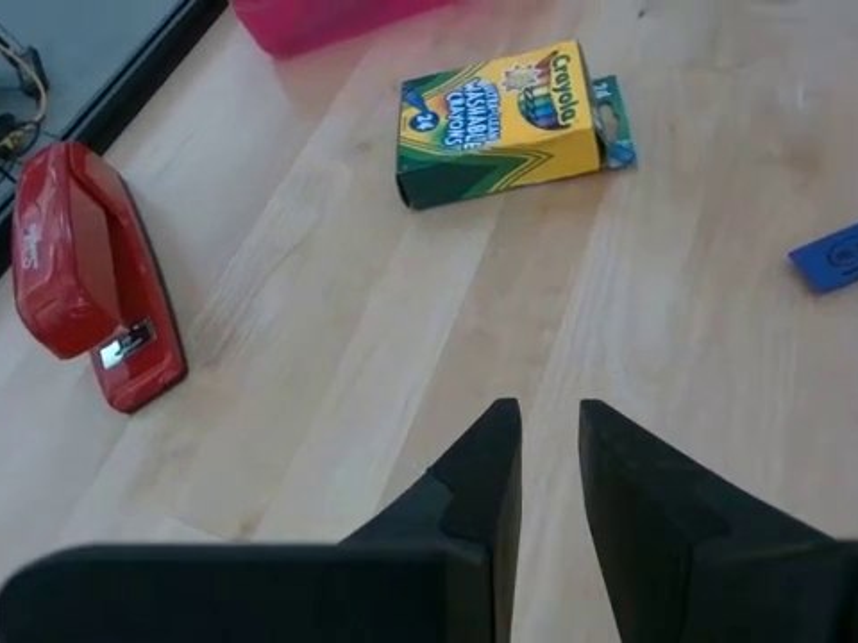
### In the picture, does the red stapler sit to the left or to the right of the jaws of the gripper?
left

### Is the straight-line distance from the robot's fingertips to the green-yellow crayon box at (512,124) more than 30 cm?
no

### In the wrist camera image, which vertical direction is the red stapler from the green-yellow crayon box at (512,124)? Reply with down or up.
down

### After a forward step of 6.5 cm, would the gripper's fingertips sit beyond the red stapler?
no

